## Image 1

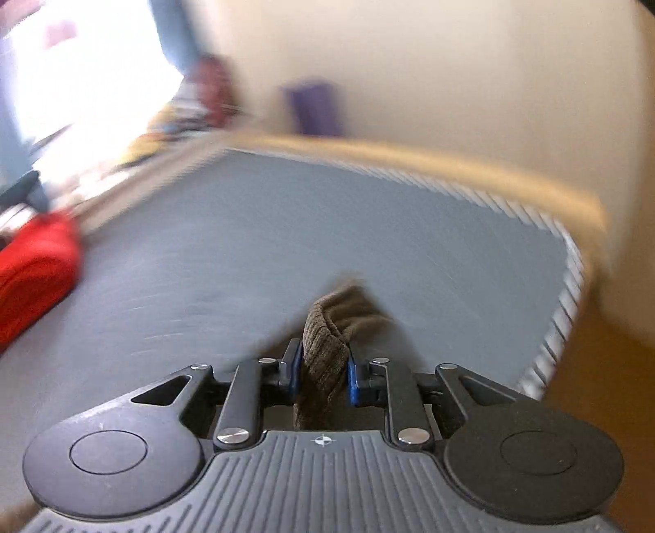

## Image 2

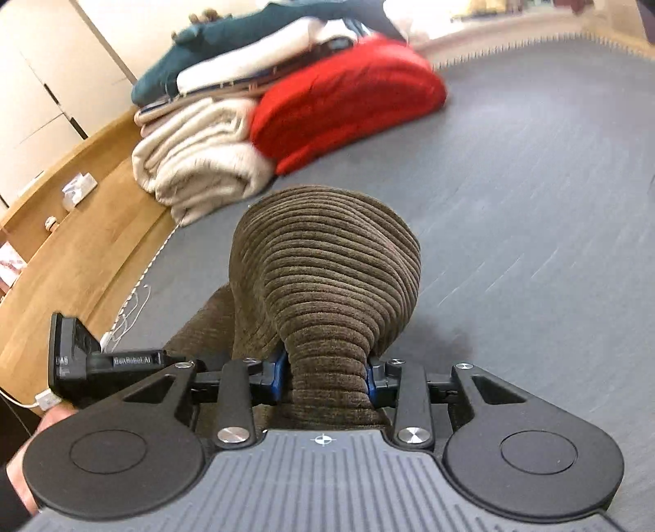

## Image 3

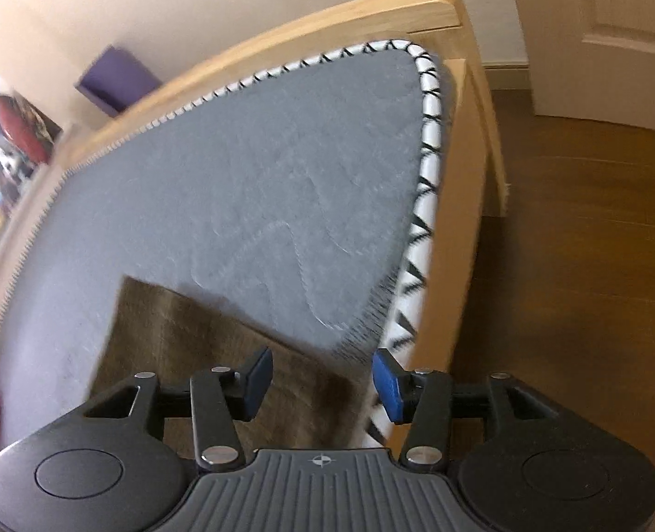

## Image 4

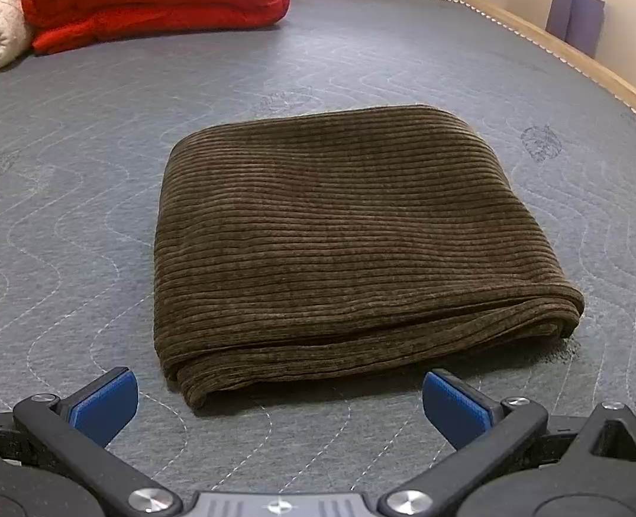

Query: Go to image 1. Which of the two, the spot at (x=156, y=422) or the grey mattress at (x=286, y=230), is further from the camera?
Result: The grey mattress at (x=286, y=230).
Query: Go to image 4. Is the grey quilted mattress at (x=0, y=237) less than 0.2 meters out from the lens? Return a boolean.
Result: False
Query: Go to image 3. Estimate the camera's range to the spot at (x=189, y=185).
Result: 0.430 meters.
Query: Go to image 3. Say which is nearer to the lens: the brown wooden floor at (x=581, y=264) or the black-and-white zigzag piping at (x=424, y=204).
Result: The black-and-white zigzag piping.
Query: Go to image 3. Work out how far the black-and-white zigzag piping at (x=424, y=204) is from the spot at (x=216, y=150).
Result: 0.314 meters.
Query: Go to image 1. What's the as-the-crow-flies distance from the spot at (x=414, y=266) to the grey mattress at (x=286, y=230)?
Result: 0.304 meters.
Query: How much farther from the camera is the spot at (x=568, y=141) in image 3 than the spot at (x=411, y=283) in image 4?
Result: 0.314 meters.
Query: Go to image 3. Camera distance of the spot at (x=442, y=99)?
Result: 0.260 meters.
